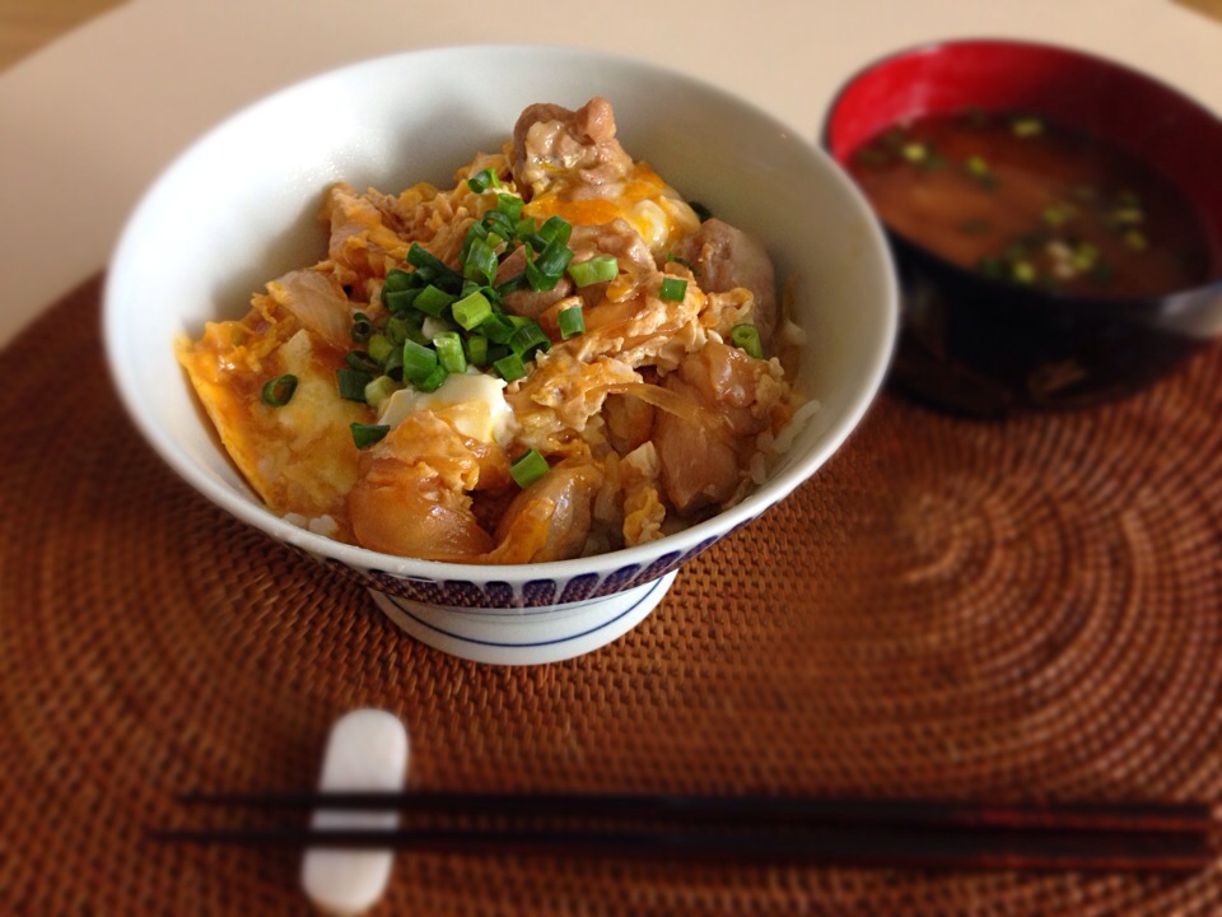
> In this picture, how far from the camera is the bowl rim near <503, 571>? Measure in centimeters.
19.6
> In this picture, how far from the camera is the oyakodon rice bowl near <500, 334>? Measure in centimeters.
23.2
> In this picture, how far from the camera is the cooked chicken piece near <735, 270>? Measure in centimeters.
25.1
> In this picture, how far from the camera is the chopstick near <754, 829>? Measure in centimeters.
21.8
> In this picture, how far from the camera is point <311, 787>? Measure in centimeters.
21.7
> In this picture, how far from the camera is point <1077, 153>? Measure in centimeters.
30.5
